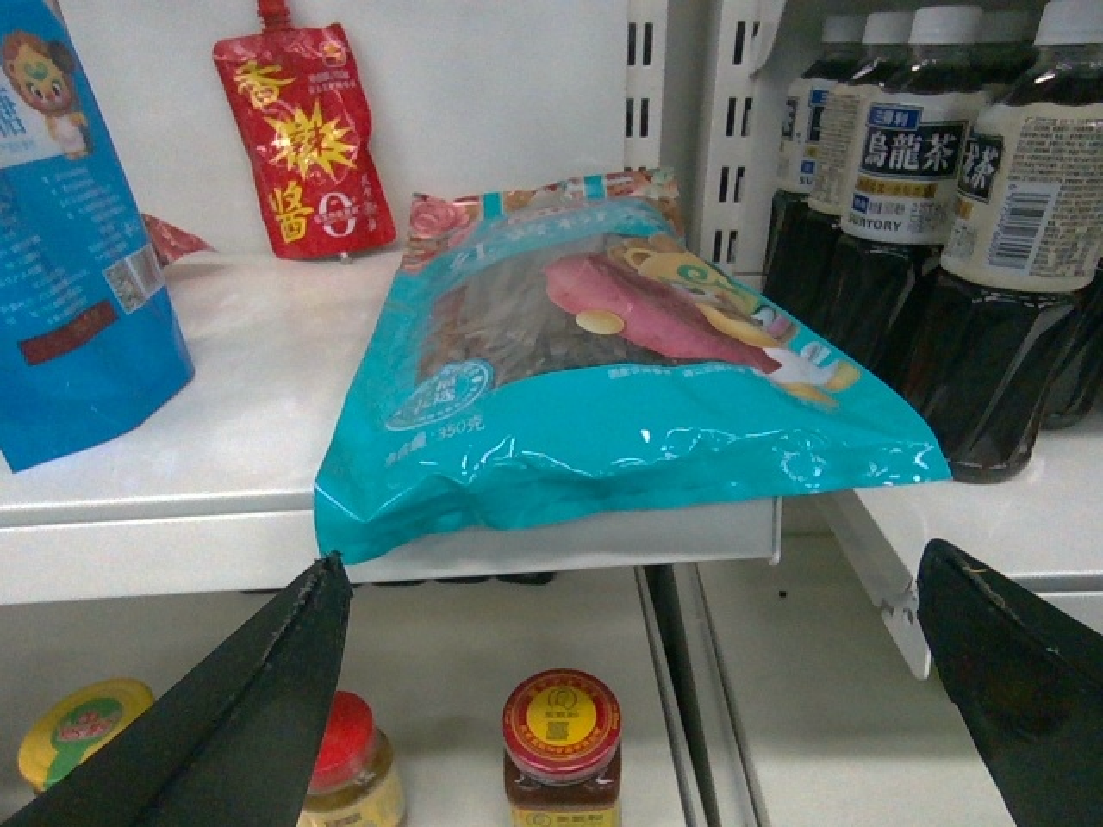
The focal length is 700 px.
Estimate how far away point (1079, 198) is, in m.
0.278
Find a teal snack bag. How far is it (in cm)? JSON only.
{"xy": [604, 364], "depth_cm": 24.8}
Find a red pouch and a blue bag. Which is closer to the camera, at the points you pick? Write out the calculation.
Red pouch: pixel (302, 147), depth ~ 48.3 cm
Blue bag: pixel (69, 261), depth ~ 27.0 cm
Depths: 27.0 < 48.3
Answer: blue bag
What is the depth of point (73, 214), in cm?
27.7
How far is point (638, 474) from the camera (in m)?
0.224
